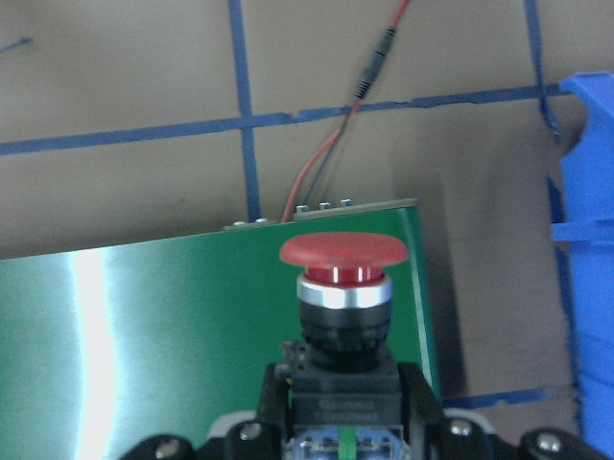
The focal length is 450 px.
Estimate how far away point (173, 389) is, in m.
0.277
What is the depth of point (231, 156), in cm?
35.0
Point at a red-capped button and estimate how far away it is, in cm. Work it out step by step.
Position in the image: (338, 258)
Edge pixels: (282, 259), (406, 259)
Size in pixels = 406 - 282 = 124 px
Physical size ≈ 4.1 cm
Distance from the camera = focal length * physical size / size in pixels = 450 * 4.1 / 124 = 14.9 cm
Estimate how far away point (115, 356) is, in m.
0.278
